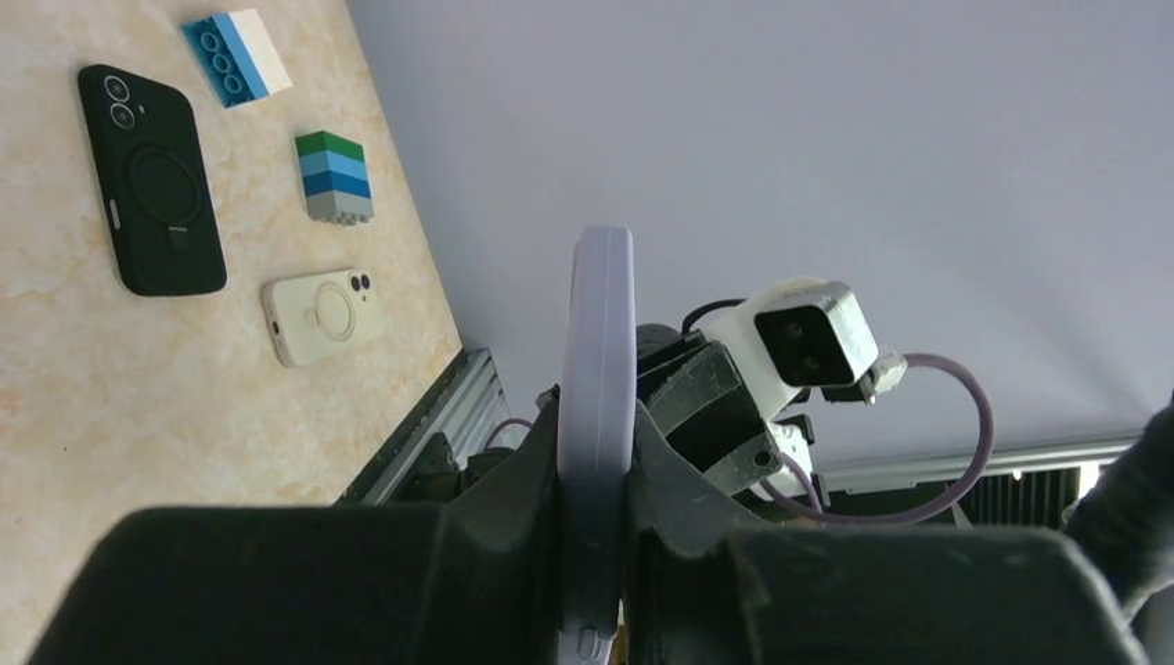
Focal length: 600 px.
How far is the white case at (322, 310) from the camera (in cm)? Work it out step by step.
True size ≈ 7.3 cm
Edges: (314, 276), (333, 352)
Size in the image = √((333 − 314)² + (352 − 276)²) = 78 px
Distance = focal length × true size ÷ size in the image = 600 × 7.3 ÷ 78 = 56.2 cm
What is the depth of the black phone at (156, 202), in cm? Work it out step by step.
True size ≈ 15.2 cm
Edges: (130, 72), (176, 295)
Size in the image = √((176 − 130)² + (295 − 72)²) = 228 px
Distance = focal length × true size ÷ size in the image = 600 × 15.2 ÷ 228 = 40.0 cm
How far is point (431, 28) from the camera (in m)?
0.752
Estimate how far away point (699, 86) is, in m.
0.735
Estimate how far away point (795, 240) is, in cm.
79.1
